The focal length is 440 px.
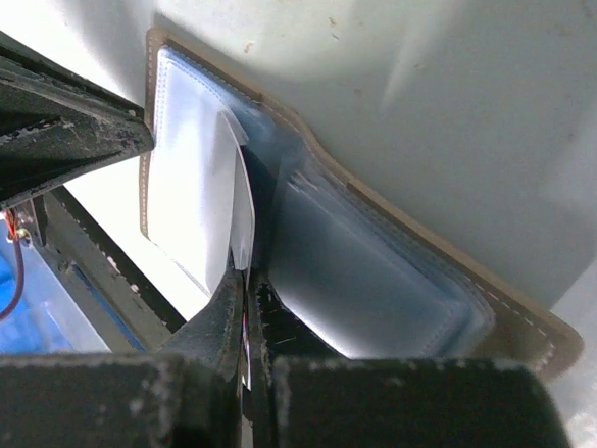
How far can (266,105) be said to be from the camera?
131mm

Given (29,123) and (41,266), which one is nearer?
(29,123)

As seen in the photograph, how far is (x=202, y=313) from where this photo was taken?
10.1 centimetres

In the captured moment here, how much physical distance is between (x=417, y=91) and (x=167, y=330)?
0.693ft

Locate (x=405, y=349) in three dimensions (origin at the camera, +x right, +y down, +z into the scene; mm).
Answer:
(29, 35, 126)

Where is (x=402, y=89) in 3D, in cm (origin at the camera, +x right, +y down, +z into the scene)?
(2.3, -3.1, 10.4)

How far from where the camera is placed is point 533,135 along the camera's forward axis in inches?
3.56

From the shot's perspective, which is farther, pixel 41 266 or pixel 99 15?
pixel 41 266

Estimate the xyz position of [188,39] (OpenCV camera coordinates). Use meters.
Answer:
(-0.037, -0.063, 0.146)

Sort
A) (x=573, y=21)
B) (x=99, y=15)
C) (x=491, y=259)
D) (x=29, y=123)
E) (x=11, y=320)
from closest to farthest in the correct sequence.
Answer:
(x=573, y=21) < (x=491, y=259) < (x=29, y=123) < (x=99, y=15) < (x=11, y=320)

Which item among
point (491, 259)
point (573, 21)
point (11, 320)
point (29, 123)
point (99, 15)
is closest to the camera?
point (573, 21)

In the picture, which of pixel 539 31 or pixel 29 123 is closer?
pixel 539 31

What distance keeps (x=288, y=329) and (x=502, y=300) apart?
1.97 inches

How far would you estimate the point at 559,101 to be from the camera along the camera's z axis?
0.280ft

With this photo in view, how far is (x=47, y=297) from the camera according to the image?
458 mm

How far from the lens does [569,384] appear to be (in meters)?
0.105

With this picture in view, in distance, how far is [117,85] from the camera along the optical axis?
18.9 centimetres

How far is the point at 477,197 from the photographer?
0.103m

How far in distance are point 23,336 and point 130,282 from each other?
461 mm

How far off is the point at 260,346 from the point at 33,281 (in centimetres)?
49.8

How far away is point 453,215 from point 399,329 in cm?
3.6

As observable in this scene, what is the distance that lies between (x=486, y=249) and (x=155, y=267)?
181 millimetres

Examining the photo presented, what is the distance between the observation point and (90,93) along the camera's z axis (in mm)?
161
